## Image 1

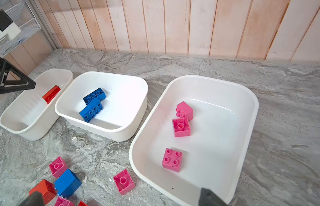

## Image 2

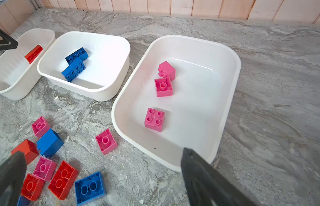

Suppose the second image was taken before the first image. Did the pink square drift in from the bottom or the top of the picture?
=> the top
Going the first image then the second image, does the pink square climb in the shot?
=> yes
